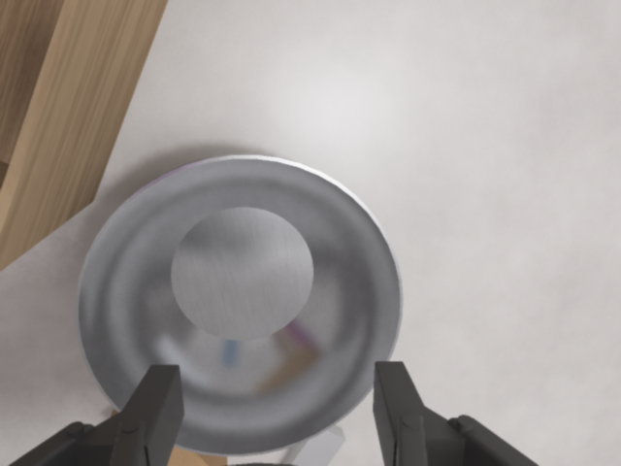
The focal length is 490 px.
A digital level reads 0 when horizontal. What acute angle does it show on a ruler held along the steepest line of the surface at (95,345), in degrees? 83
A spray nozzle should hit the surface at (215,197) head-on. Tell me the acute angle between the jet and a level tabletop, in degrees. 53
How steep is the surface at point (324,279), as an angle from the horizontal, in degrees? 36
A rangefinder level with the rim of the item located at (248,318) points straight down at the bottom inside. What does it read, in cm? 5.4
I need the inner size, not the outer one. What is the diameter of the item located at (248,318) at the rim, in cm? 13.9
